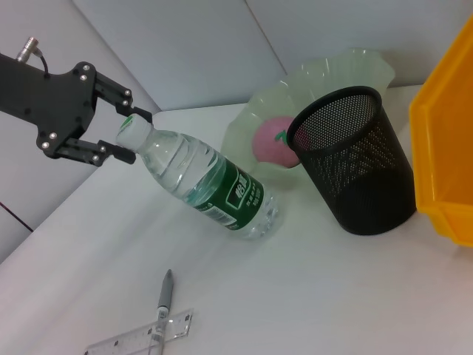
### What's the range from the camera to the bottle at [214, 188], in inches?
16.5in

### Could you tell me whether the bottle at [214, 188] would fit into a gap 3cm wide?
no

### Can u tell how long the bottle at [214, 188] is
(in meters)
0.184m

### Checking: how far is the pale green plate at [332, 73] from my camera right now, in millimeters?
569mm

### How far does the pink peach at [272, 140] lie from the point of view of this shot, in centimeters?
50.9cm

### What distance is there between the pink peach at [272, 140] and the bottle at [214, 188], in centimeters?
12.1cm

